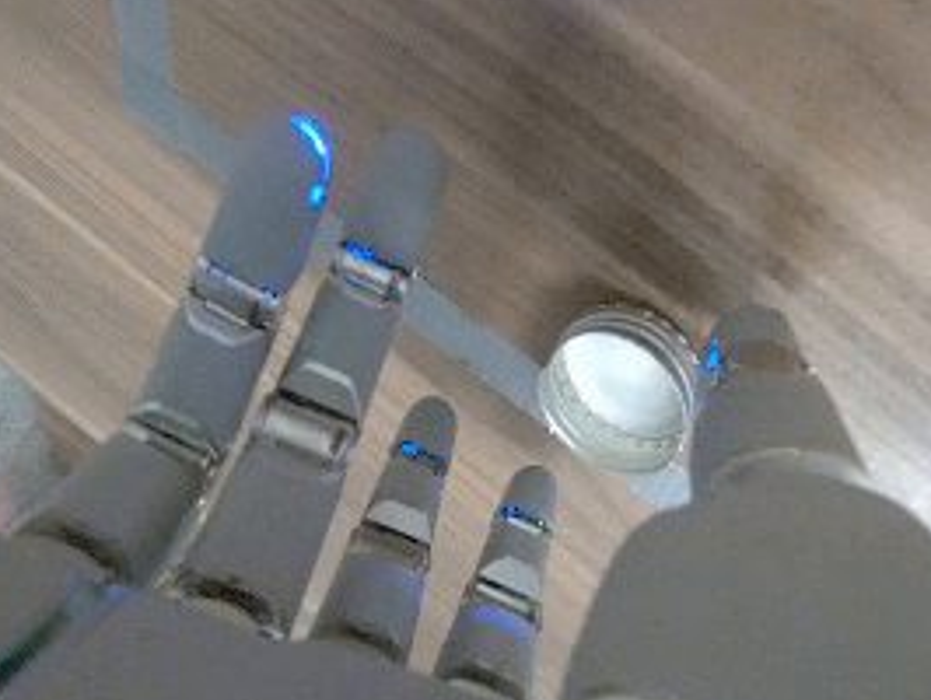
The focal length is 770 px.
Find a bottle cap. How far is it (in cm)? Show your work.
Location: (614, 393)
Opposite edges: (601, 465), (636, 308)
Span in the image = √((636 − 601)² + (465 − 308)²) = 161 px
Real span ≈ 3.9 cm
Depth = focal length × real span / span in the image = 770 × 3.9 / 161 = 18.7 cm
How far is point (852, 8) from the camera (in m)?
0.119
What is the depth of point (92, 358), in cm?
36.9
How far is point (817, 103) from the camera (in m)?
0.129
